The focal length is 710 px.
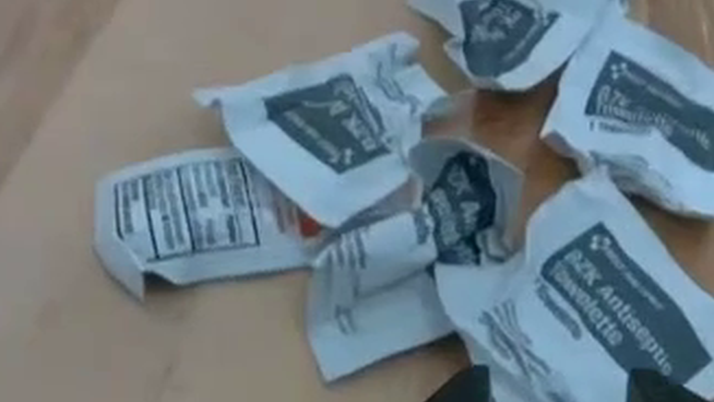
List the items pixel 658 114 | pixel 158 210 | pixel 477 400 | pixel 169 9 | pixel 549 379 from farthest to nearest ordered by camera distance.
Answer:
pixel 169 9, pixel 658 114, pixel 158 210, pixel 549 379, pixel 477 400

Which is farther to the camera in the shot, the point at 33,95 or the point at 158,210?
the point at 33,95

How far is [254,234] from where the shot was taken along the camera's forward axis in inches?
5.46

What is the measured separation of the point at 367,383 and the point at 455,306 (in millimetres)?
21

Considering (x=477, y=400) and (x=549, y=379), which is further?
(x=549, y=379)

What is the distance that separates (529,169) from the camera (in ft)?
0.52

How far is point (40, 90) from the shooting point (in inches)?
6.55

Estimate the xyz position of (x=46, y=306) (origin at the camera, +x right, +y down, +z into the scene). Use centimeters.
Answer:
(-5.3, 1.9, 13.5)

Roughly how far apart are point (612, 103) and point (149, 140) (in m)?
0.10

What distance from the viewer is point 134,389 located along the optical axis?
12.5cm

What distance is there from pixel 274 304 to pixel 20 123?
67mm

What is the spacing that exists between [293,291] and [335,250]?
12 mm

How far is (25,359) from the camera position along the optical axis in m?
0.13

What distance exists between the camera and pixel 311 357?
5.09 inches

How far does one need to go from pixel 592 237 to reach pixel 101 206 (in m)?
0.10

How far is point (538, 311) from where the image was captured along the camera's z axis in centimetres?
12.8

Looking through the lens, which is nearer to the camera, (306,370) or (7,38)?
(306,370)

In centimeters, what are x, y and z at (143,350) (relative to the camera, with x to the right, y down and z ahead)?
(-3.6, 2.6, 13.0)

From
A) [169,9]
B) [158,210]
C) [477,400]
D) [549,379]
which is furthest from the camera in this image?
[169,9]

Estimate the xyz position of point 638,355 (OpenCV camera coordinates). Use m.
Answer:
(0.053, 0.029, 0.124)

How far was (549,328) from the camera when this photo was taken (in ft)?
0.41

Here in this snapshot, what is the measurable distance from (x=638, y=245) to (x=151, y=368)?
0.311 ft

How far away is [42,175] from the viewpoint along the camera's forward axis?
0.500ft
